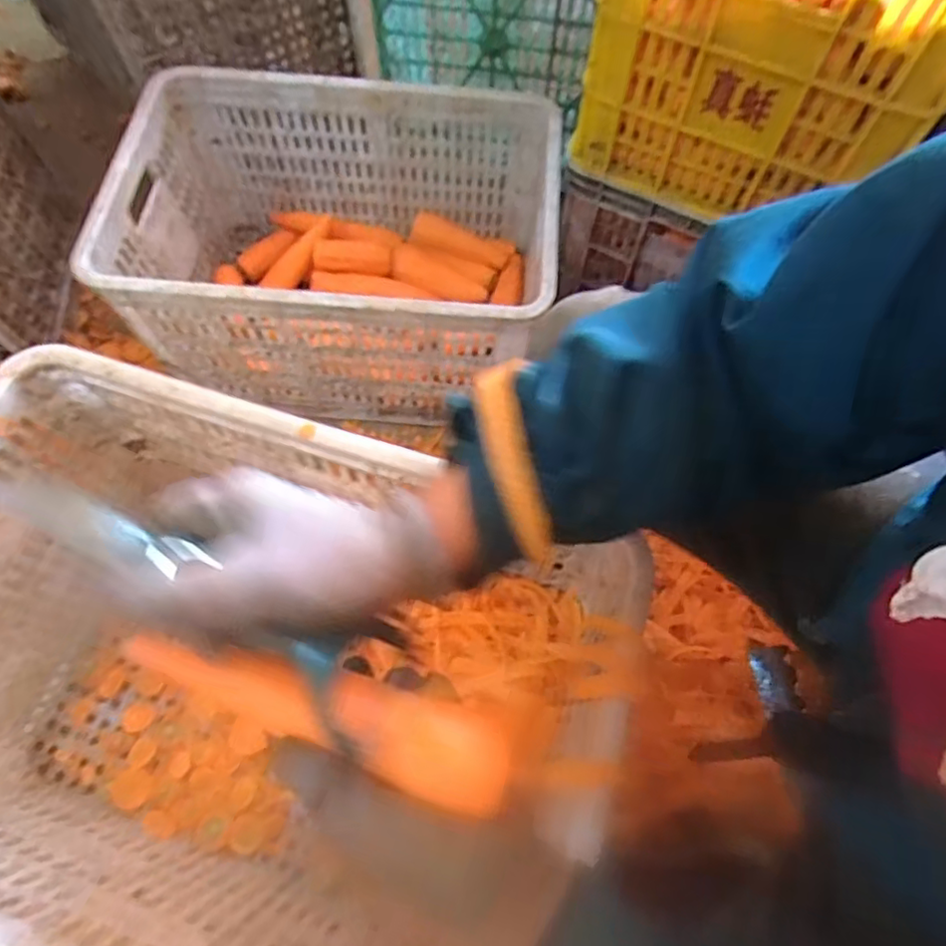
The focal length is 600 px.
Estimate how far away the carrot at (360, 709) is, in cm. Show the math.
Edge pixels: (128, 641), (510, 778)
Physical size ≈ 17.5 cm
Size in pixels = √((510 − 128)² + (778 − 641)²) = 406 px
Distance from the camera = focal length × physical size / size in pixels = 600 × 17.5 / 406 = 25.9 cm
